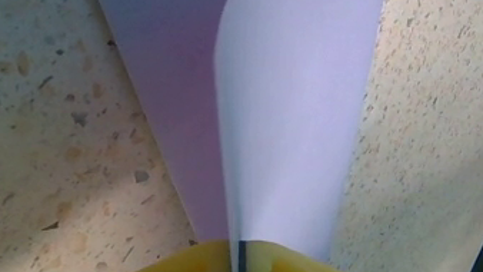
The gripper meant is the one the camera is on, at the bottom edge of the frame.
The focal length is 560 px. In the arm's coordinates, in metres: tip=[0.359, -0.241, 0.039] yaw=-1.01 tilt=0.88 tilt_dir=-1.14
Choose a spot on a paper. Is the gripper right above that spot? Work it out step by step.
Paper: at (246, 27)
Where the gripper would land: (128, 191)
Error right in the picture: about 0.018 m
Error up in the picture: about 0.034 m
Picture right, in the arm's axes = (cos(yaw), sin(yaw)) = (cos(-1.01), sin(-1.01)) = (0.532, -0.847)
Picture up, in the arm's axes = (-sin(yaw), cos(yaw)) = (0.847, 0.532)
Move = error right * picture right + error up * picture up = 0.018 * (0.532, -0.847) + 0.034 * (0.847, 0.532) = (0.038, 0.003) m
Target = tip + move = (0.359, -0.241) + (0.038, 0.003) = (0.397, -0.238) m
Distance to move = sqrt(0.038^2 + 0.003^2) = 0.038 m
Lined up (within 0.02 m)? 0.038 >= 0.02, so no
